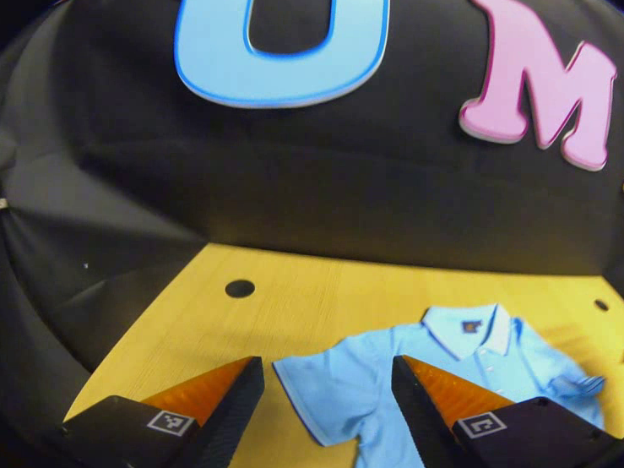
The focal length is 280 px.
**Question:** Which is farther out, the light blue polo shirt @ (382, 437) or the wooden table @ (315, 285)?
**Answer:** the wooden table

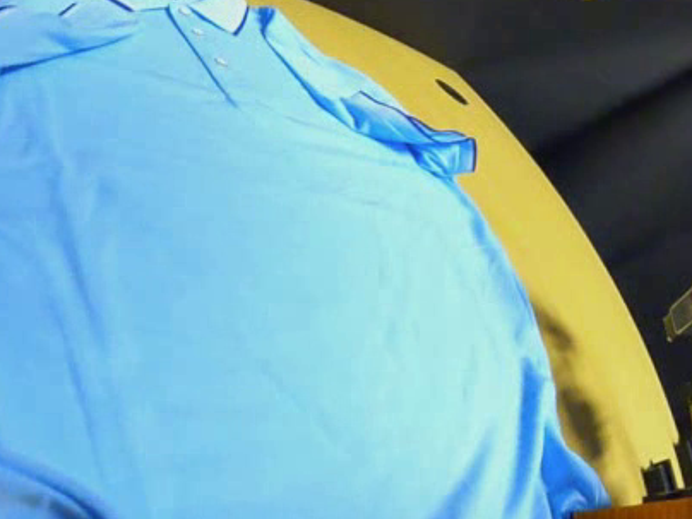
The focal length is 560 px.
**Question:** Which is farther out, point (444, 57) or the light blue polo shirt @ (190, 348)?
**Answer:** point (444, 57)

